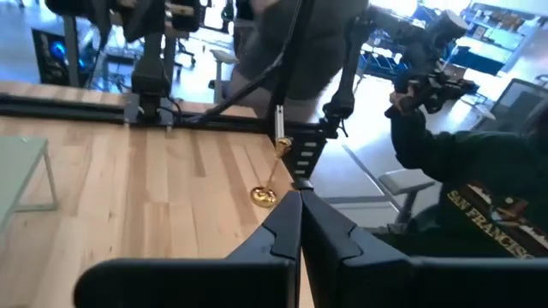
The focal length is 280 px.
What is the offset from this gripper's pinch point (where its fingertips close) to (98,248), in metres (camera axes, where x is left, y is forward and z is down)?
(0.301, 0.342, 0.131)

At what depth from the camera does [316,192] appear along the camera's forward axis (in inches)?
87.53

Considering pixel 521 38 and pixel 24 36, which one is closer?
pixel 24 36

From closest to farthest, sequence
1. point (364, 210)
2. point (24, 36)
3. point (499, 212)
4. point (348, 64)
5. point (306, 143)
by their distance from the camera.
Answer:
point (499, 212) → point (348, 64) → point (306, 143) → point (364, 210) → point (24, 36)

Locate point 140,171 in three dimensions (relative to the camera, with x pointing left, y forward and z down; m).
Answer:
(0.305, 0.624, 0.033)

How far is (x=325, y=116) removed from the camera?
103.4 cm

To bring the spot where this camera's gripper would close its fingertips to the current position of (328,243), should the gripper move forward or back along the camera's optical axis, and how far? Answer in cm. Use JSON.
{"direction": "back", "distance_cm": 4.3}

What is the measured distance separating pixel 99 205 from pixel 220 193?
23.8 cm

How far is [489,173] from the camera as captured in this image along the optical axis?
68.7 centimetres

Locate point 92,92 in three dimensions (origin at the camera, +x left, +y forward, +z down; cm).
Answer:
(55.6, 83.0, -19.4)

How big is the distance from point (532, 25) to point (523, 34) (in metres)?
0.12

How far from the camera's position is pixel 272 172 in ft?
2.28

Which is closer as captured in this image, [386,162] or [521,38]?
[386,162]

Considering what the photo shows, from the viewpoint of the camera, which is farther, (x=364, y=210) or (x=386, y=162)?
(x=386, y=162)

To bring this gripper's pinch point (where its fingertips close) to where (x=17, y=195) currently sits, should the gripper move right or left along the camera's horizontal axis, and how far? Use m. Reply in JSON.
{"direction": "left", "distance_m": 0.329}

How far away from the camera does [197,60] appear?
3.50m

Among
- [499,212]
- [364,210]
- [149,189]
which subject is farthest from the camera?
[364,210]

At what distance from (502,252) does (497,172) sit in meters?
0.19

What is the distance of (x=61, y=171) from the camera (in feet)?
1.83

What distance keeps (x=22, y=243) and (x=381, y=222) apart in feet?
6.96

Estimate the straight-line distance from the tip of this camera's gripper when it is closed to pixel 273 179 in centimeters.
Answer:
63.2

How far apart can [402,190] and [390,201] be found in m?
1.55

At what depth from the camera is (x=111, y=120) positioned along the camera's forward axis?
2.407 feet

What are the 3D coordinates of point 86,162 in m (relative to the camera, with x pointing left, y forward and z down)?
(0.412, 0.596, 0.013)

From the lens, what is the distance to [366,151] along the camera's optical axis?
3.12 m

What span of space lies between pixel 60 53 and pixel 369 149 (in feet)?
9.78

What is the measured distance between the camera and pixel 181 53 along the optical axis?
135.21 inches
